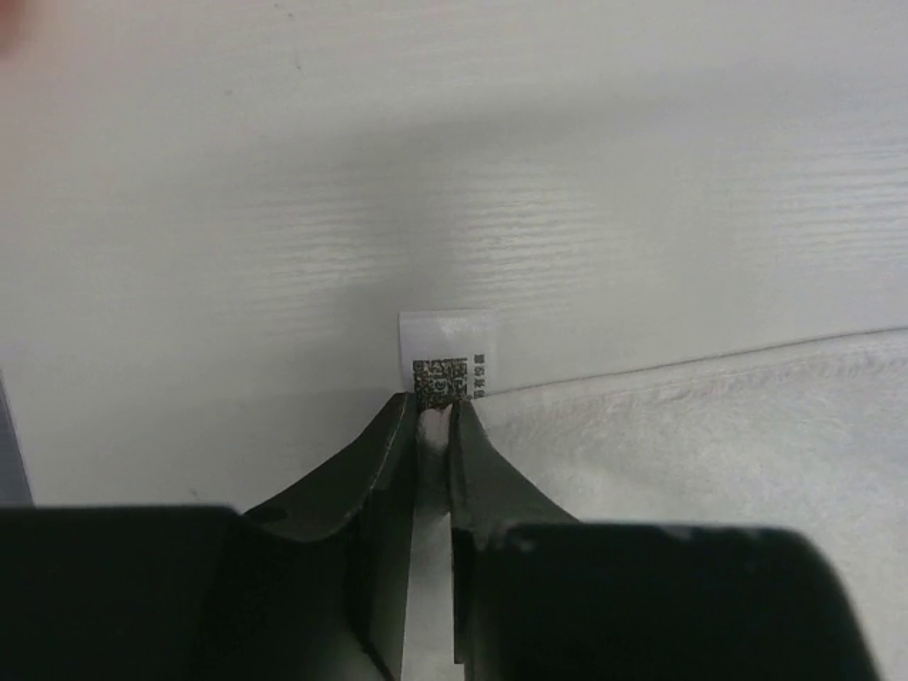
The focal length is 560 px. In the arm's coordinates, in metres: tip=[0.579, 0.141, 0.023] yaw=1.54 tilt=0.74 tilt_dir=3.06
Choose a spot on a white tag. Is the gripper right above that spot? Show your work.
White tag: pixel (446, 346)
Spot straight below the gripper: (432, 407)
Gap right in the picture ≈ 0.003 m
Gap up in the picture ≈ 0.017 m
Picture right, in the arm's axes = (cos(yaw), sin(yaw)) = (cos(1.54), sin(1.54)) = (0.031, 1.000)
Picture up, in the arm's axes = (-sin(yaw), cos(yaw)) = (-1.000, 0.031)
Move = gap right × picture right + gap up × picture up = 0.003 × (0.031, 1.000) + 0.017 × (-1.000, 0.031) = (-0.017, 0.004) m
Goal = tip + move = (0.579, 0.141) + (-0.017, 0.004) = (0.562, 0.145) m
Length of the move = √((-0.017)² + 0.004²) = 0.017 m
Lined up (within 0.02 m)? 0.017 < 0.02, so yes
